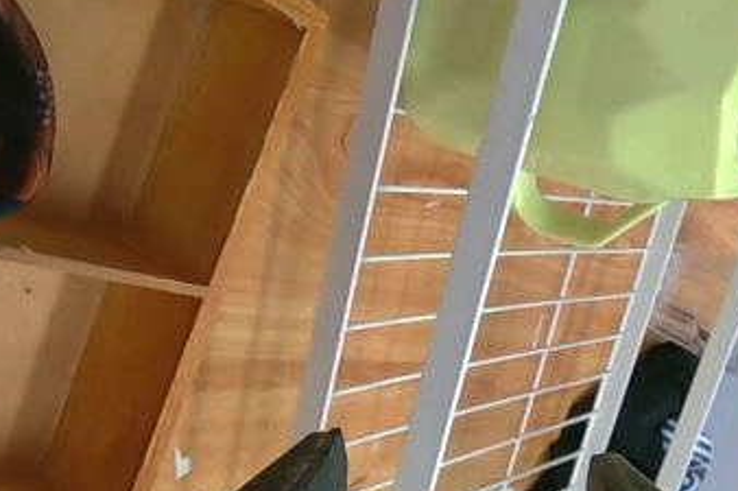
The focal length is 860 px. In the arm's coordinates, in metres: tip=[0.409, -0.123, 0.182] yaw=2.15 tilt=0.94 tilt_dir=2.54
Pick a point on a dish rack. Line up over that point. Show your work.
Dish rack: at (457, 324)
Where the gripper would land: (86, 255)
Offset right in the image ≈ 0.079 m
Offset up in the image ≈ -0.033 m
Image right, in the arm's axes = (cos(yaw), sin(yaw)) = (cos(2.15), sin(2.15)) = (-0.547, 0.837)
Image up, in the arm's axes = (-sin(yaw), cos(yaw)) = (-0.837, -0.547)
Move = offset right × image right + offset up × image up = 0.079 × (-0.547, 0.837) + (-0.033) × (-0.837, -0.547) = (-0.016, 0.084) m
Goal = tip + move = (0.409, -0.123) + (-0.016, 0.084) = (0.393, -0.039) m
Distance to move = √((-0.016)² + 0.084²) = 0.086 m
Lined up before moving (within 0.02 m)? 0.086 ≥ 0.02, so no
